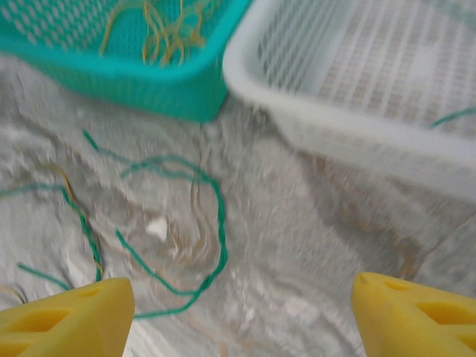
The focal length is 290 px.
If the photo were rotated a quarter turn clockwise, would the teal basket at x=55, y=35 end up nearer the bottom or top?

top

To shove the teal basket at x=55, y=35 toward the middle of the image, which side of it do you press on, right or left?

left

